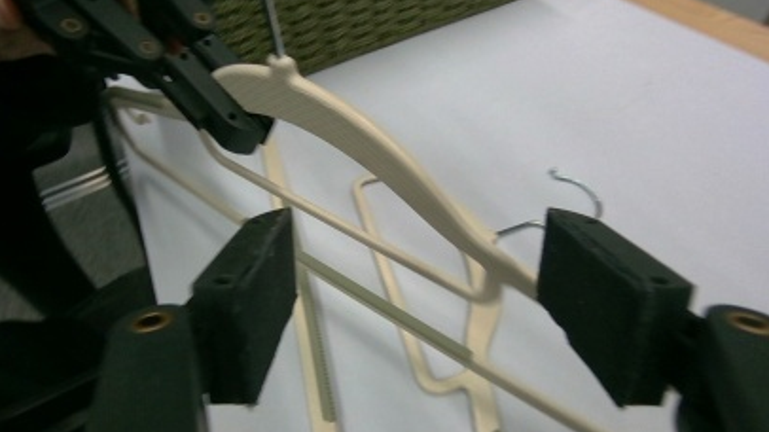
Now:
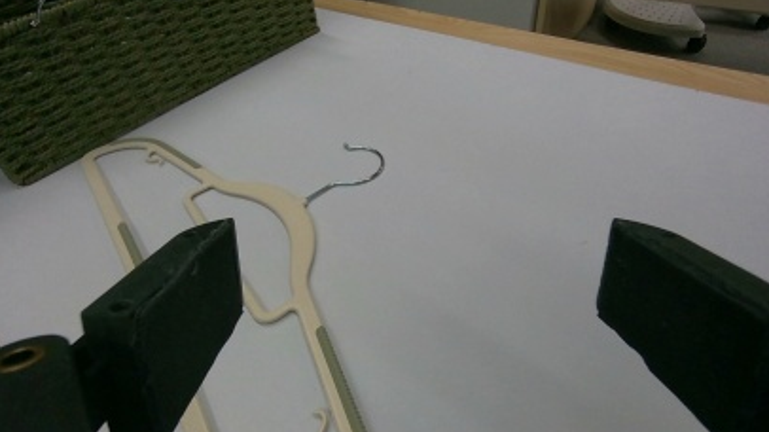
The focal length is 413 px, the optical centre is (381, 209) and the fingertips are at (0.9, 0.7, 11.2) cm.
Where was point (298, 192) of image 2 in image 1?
[486, 219]
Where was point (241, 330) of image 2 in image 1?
[400, 390]
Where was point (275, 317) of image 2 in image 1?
[442, 390]
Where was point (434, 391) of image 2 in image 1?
out of view
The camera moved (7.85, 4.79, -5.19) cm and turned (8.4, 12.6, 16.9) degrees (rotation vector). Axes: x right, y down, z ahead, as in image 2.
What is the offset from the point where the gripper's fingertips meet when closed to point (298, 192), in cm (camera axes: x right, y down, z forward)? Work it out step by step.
In image 1: (486, 219)
Lens distortion: small
With the camera's turn undone = (486, 219) rotated by (-8.4, -12.6, -16.9) degrees = (402, 261)
Disparity in x = 402 − 298 = 104 px
Pixels from centre = 402 − 381 = 21 px
Depth = (focal length × move right − pixels from centre × move ahead) ÷ disparity = (413 × 7.85 − 21 × (-5.19)) ÷ 104 = (3242.05 − (-108.99)) ÷ 104 = 3351.04 ÷ 104 = 32.2 cm
Right of the camera = (x − centre x) × depth ÷ focal length = (298 − 381) × 32.2 ÷ 413 = -6.5 cm
Down from the camera = (y − centre y) × depth ÷ focal length = (192 − 209) × 32.2 ÷ 413 = -1.3 cm
From the fingertips = (right, down, depth) − fingertips = (-6.5, -1.3, 32.2) − (0.9, 0.7, 11.2) = (-7.4, -2.0, 21.0) cm
Between the fingers? no
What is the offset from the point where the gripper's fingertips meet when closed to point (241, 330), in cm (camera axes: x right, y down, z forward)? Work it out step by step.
In image 1: (400, 390)
Lens distortion: small
With the camera's turn undone = (400, 390) rotated by (-8.4, -12.6, -16.9) degrees = (373, 466)
Disparity in y = 466 − 330 = 136 px
Pixels from centre = 466 − 209 = 257 px
Depth = (focal length × move down − pixels from centre × move ahead) ÷ disparity = (413 × 4.79 − 257 × (-5.19)) ÷ 136 = (1978.27 − (-1333.83)) ÷ 136 = 3312.1 ÷ 136 = 24.4 cm
Right of the camera = (x − centre x) × depth ÷ focal length = (241 − 381) × 24.4 ÷ 413 = -8.3 cm
Down from the camera = (y − centre y) × depth ÷ focal length = (330 − 209) × 24.4 ÷ 413 = 7.1 cm
From the fingertips = (right, down, depth) − fingertips = (-8.3, 7.1, 24.4) − (0.9, 0.7, 11.2) = (-9.2, 6.4, 13.2) cm
Between the fingers? no
